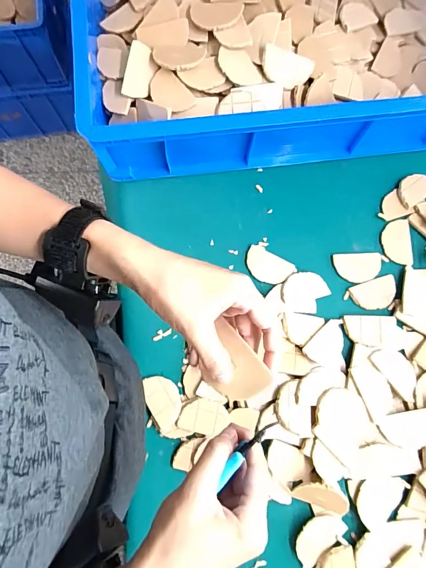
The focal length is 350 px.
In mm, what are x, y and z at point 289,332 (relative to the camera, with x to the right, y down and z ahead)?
(103, 65, 472)

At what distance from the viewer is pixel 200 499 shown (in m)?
0.230

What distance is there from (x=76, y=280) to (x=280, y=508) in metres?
0.382

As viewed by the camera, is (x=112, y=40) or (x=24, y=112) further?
(x=24, y=112)

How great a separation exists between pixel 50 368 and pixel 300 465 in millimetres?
351

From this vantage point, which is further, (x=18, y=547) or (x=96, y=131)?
(x=96, y=131)

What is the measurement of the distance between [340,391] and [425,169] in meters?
0.377

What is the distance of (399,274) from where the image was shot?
51.5 centimetres

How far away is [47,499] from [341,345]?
39.8 centimetres

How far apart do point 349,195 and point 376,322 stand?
196 mm

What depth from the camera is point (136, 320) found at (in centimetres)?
48.3

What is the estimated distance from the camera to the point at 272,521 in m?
0.442

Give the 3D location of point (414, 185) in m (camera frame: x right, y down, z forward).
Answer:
(0.310, -0.151, 0.540)

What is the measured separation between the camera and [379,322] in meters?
0.491

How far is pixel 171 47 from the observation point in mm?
463

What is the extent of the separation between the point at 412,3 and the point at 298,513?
0.816 m

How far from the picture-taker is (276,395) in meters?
0.457

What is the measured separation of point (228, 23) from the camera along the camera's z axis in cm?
45.5

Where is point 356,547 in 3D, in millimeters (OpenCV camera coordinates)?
(175, 321, 426)

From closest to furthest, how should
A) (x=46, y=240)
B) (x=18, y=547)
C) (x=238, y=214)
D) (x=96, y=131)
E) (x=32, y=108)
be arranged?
(x=18, y=547), (x=46, y=240), (x=96, y=131), (x=238, y=214), (x=32, y=108)

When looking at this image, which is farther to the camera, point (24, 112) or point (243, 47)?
point (24, 112)

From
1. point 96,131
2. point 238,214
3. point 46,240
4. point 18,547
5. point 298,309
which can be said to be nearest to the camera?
point 18,547

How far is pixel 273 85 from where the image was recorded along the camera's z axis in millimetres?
461
